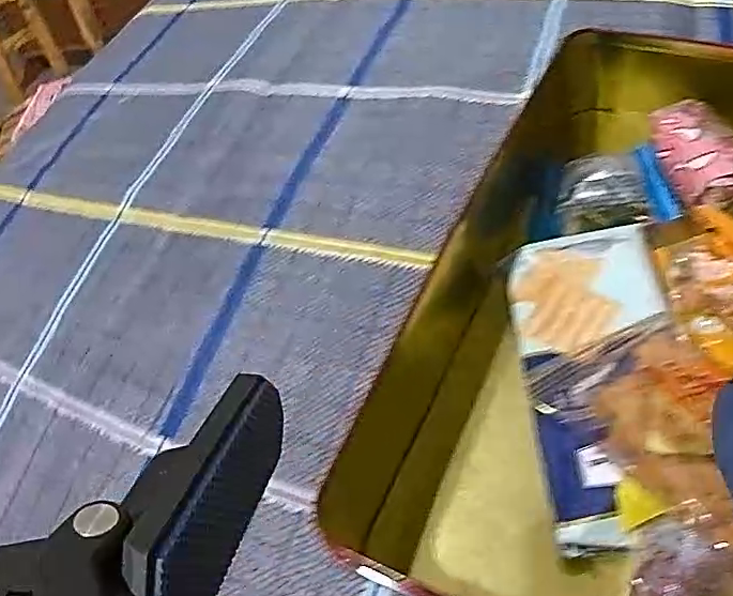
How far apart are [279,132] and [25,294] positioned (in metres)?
0.17

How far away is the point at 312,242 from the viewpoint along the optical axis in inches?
11.74

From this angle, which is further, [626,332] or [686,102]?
[686,102]

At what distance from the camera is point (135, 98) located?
429 mm

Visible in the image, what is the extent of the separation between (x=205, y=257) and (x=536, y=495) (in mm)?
190

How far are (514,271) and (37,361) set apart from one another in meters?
0.24

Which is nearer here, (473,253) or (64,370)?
(473,253)

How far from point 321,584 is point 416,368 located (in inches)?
3.20

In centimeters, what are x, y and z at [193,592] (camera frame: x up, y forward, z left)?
(-3.7, 7.5, 2.3)

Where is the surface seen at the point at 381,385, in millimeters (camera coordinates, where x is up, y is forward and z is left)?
(-26, 192, -4)

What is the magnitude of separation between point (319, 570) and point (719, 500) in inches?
5.12

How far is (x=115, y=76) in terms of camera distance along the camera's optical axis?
0.46 meters

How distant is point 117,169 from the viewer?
383mm

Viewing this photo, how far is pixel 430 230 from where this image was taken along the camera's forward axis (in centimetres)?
28.3

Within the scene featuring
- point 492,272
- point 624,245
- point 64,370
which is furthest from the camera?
point 64,370

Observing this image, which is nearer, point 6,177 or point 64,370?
point 64,370

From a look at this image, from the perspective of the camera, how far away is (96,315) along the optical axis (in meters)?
0.31

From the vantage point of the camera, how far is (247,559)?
8.68 inches

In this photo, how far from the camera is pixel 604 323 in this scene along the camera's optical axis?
0.21 metres

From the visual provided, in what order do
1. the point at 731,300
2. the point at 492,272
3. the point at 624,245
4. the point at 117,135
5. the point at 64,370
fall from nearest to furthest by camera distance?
the point at 731,300 → the point at 624,245 → the point at 492,272 → the point at 64,370 → the point at 117,135

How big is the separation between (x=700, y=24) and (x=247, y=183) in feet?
0.89

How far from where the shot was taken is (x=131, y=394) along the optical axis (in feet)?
0.91

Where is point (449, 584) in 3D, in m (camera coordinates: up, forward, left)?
(-0.092, 0.196, -0.023)
